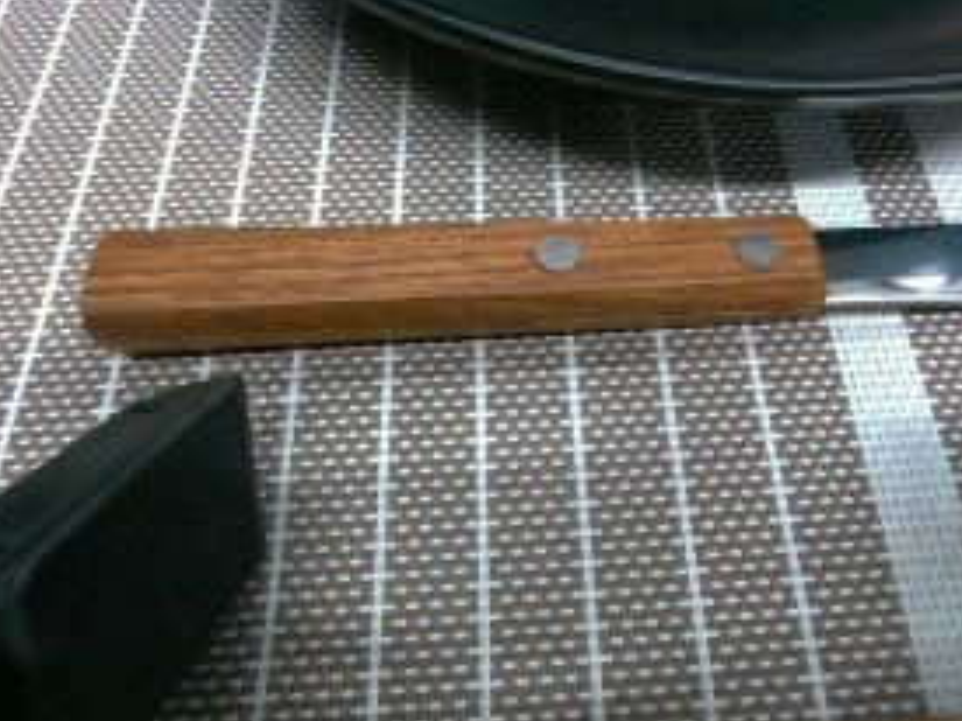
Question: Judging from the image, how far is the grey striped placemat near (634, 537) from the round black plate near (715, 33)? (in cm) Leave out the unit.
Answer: 8.2

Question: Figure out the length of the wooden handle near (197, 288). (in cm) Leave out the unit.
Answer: 9.7

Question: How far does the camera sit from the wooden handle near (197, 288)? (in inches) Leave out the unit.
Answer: 3.8

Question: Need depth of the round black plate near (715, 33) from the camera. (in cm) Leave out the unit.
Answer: 12.2

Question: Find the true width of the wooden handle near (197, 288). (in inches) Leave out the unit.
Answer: 0.6

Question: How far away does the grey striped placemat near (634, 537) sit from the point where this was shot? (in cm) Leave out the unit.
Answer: 9.4

